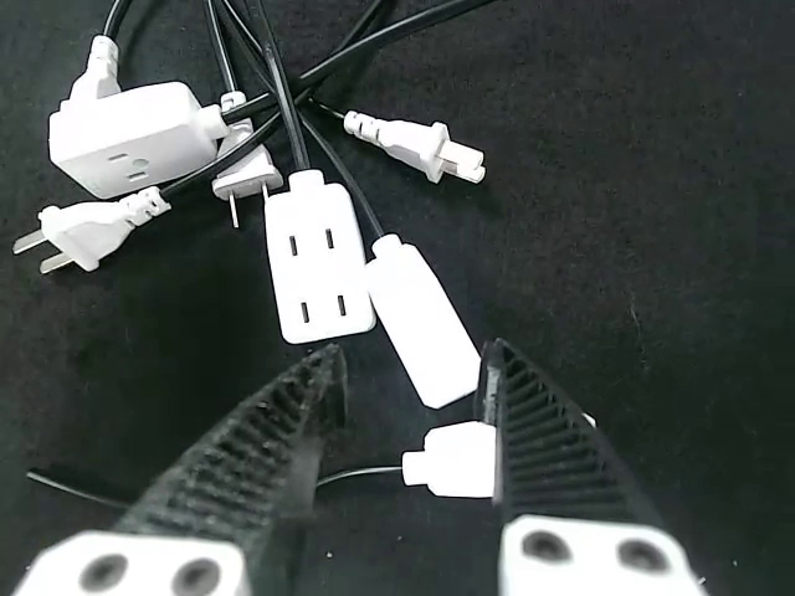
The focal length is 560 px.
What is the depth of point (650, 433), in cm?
17.9
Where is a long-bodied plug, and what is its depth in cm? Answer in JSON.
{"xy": [417, 142], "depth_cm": 18.6}
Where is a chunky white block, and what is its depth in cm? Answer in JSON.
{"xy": [124, 130], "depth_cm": 18.6}
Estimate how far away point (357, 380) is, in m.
0.189
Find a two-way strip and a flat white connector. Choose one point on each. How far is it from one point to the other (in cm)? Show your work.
Two-way strip: at (321, 261), depth ~ 17.6 cm
Flat white connector: at (417, 318), depth ~ 16.5 cm
Offset in the image plane ~ 3.4 cm
Depth offset = 17.6 - 16.5 = 1.1 cm
Straight-line distance = sqrt(offset in the image plane**2 + depth offset**2) = sqrt(3.4**2 + 1.1**2) = 3.6 cm
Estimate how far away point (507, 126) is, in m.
0.203
